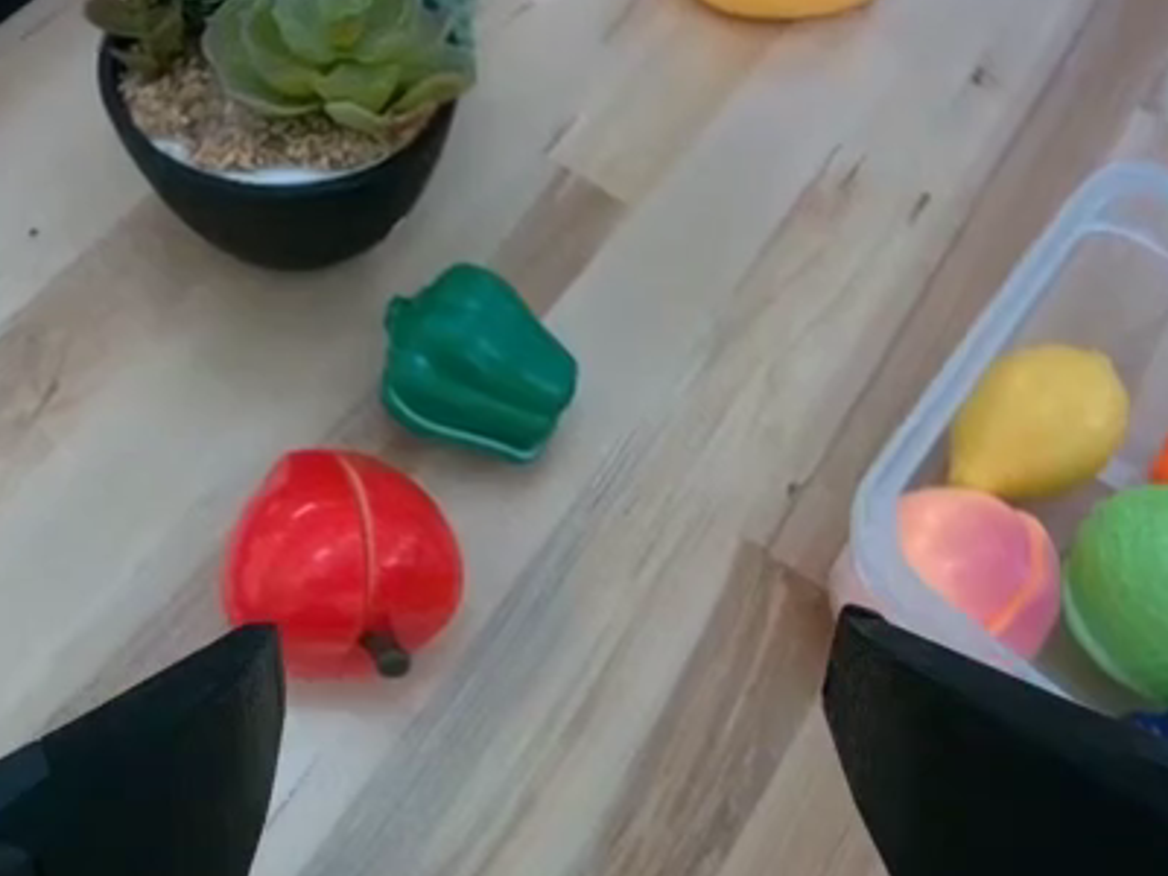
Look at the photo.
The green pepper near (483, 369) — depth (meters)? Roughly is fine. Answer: 0.26 m
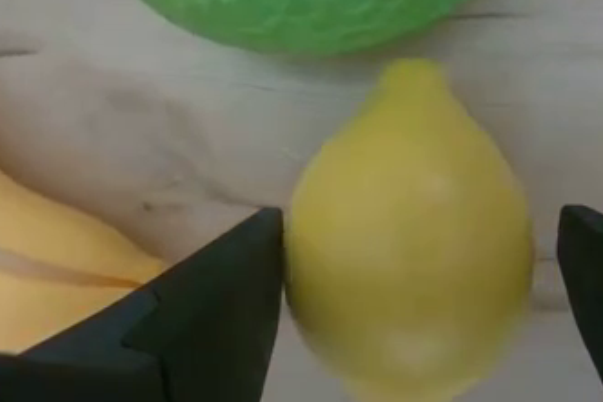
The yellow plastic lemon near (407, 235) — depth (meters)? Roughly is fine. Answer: 0.09 m
